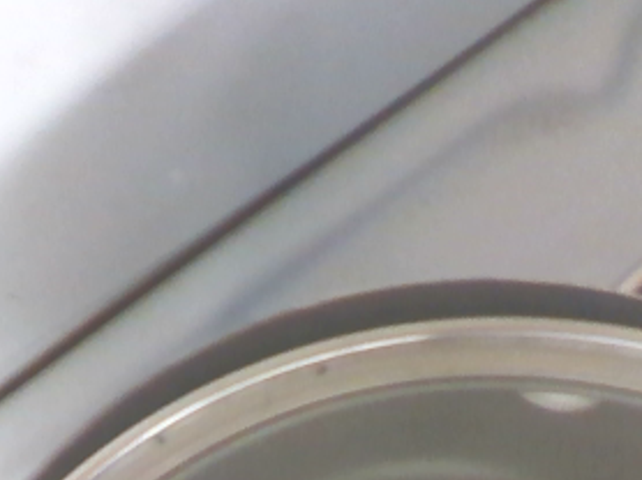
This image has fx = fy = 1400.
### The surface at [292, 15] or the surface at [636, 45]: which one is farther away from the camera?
surface at [636, 45]

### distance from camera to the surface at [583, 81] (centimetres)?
30.7

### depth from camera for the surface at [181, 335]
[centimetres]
29.0

